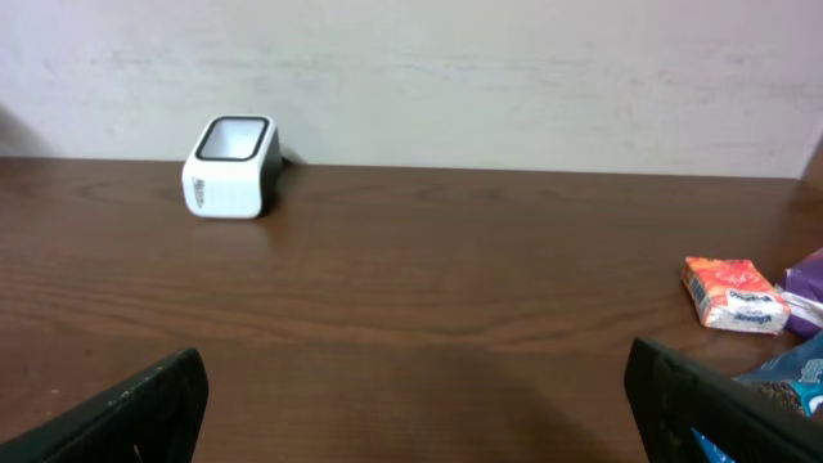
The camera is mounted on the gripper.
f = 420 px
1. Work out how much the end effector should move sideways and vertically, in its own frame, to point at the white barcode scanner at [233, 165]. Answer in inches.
left: 7.6 in / down: 2.1 in
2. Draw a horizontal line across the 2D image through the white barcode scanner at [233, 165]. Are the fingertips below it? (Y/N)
Y
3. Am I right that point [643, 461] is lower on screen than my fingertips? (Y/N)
Y
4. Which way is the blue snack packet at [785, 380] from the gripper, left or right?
right
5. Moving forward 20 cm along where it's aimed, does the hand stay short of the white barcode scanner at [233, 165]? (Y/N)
Y
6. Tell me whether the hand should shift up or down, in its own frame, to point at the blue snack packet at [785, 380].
down
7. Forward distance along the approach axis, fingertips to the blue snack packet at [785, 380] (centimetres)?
12.6 cm
